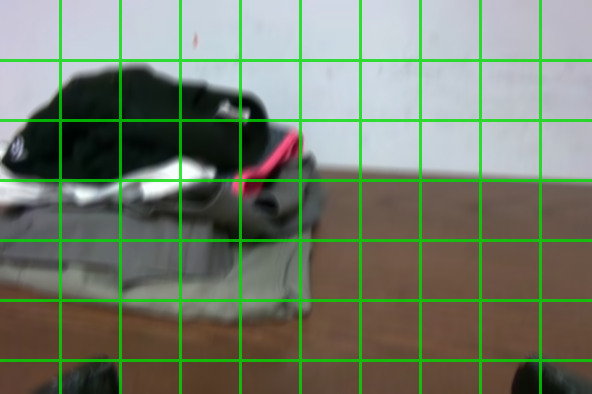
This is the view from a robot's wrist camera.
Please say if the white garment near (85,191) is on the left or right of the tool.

Left

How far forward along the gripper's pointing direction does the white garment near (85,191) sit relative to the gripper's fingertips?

Approximately 0.265 m

